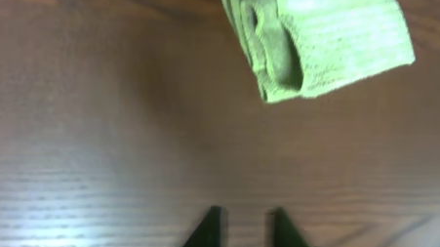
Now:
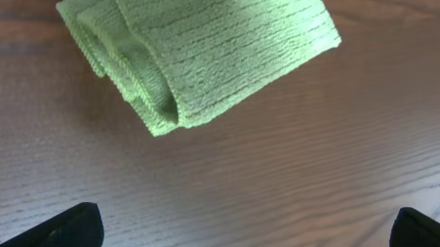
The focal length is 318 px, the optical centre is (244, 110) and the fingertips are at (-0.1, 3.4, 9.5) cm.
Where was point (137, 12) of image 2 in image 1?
[287, 5]
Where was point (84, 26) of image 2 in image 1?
[246, 8]
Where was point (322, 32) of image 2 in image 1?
[403, 49]
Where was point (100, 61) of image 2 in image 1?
[246, 35]
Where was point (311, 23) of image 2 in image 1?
[397, 41]
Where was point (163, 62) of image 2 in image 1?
[298, 44]
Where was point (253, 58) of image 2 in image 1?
[354, 56]
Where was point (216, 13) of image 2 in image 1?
[335, 18]
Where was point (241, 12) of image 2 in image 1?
[352, 21]
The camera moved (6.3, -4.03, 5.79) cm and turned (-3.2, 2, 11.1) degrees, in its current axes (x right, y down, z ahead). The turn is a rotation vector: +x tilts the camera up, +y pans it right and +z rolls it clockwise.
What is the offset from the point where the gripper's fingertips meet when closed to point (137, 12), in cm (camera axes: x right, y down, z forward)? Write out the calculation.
Same point in image 1: (287, 5)
Lens distortion: small
Without the rotation = (287, 5) rotated by (3.2, -2, -11.1) degrees = (254, -20)
Shift in x = 254 - 137 = 117 px
Pixels from centre = 254 - 244 = 10 px
Depth = (focal length * move right - pixels from centre * move ahead) / shift = (318 * 6.3 - 10 * 5.79) / 117 = (2003.4 - 57.9) / 117 = 1945.5 / 117 = 16.6 cm
Right of the camera = (x - centre x) * depth / focal length = (137 - 244) * 16.6 / 318 = -5.6 cm
Down from the camera = (y - centre y) * depth / focal length = (12 - 110) * 16.6 / 318 = -5.1 cm
From the fingertips = (right, down, depth) - fingertips = (-5.6, -5.1, 16.6) - (-0.1, 3.4, 9.5) = (-5.5, -8.5, 7.1) cm
If I closed now, would that point be between the fingertips? no
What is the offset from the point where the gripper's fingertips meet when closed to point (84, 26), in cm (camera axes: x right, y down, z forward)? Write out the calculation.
Same point in image 1: (246, 8)
Lens distortion: small
Without the rotation = (246, 8) rotated by (3.2, -2, -11.1) degrees = (213, -9)
Shift in x = 213 - 84 = 129 px
Pixels from centre = 213 - 244 = -31 px
Depth = (focal length * move right - pixels from centre * move ahead) / shift = (318 * 6.3 - (-31) * 5.79) / 129 = (2003.4 - (-179.49)) / 129 = 2182.89 / 129 = 16.9 cm
Right of the camera = (x - centre x) * depth / focal length = (84 - 244) * 16.9 / 318 = -8.5 cm
Down from the camera = (y - centre y) * depth / focal length = (26 - 110) * 16.9 / 318 = -4.5 cm
From the fingertips = (right, down, depth) - fingertips = (-8.5, -4.5, 16.9) - (-0.1, 3.4, 9.5) = (-8.4, -7.9, 7.4) cm
If I closed now, would that point be between the fingertips? no
